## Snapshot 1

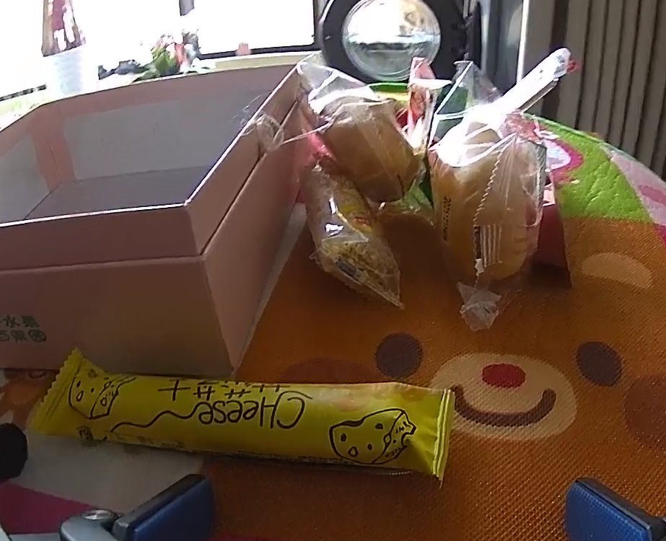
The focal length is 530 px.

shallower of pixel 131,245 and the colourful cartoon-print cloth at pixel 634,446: The colourful cartoon-print cloth at pixel 634,446.
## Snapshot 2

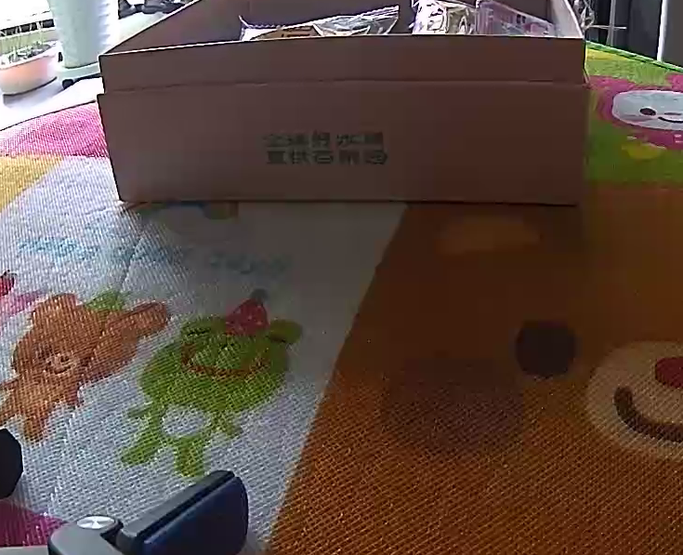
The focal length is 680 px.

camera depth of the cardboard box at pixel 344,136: 0.267 m.
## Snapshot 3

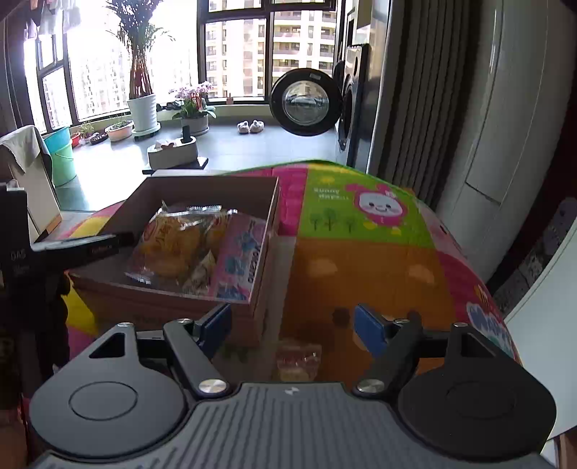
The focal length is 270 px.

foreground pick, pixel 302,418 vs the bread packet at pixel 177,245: Pixel 302,418.
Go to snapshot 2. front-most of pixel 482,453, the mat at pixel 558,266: Pixel 482,453.
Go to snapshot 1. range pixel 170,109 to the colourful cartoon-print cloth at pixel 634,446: 0.314 m.
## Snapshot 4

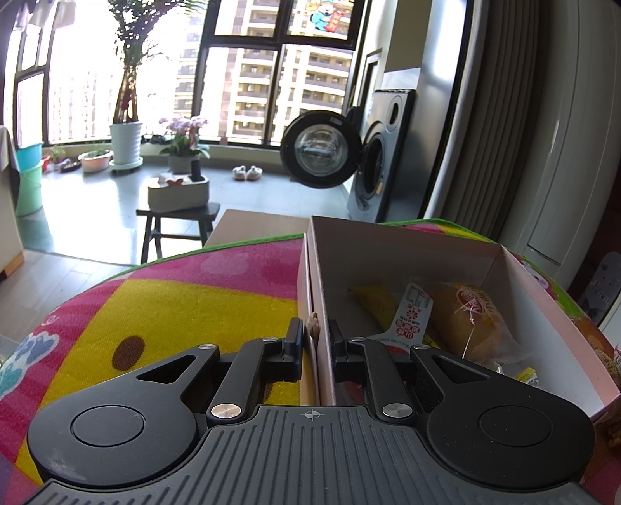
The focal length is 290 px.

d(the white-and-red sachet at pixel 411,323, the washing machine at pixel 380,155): 1.394 m.
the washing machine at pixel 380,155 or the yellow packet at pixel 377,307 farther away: The washing machine.
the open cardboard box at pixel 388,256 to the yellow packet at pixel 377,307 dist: 0.045 m.
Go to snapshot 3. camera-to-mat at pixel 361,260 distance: 0.321 m.
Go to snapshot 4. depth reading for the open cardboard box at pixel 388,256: 0.240 m.
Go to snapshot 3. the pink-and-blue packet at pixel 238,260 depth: 0.256 m.
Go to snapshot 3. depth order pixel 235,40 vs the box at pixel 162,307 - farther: Pixel 235,40.
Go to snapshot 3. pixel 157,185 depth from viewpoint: 0.347 m.
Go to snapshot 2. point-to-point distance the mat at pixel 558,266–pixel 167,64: 0.171 m.
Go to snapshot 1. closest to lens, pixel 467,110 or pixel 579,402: Pixel 579,402.
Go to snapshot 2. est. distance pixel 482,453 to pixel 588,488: 0.028 m.
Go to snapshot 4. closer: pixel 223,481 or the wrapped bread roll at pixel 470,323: Pixel 223,481.
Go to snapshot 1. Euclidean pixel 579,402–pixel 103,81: 3.061 m.
